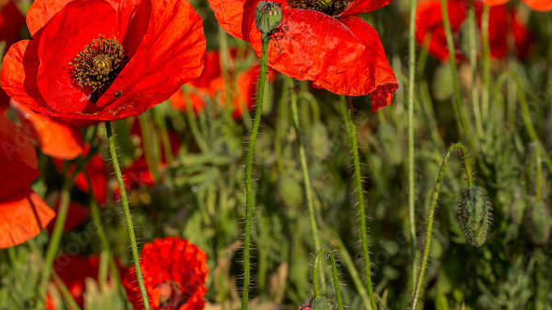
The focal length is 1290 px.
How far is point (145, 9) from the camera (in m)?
0.449
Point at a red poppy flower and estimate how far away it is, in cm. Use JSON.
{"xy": [104, 49], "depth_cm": 46.7}
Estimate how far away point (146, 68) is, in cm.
44.2
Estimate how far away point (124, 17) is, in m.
0.461
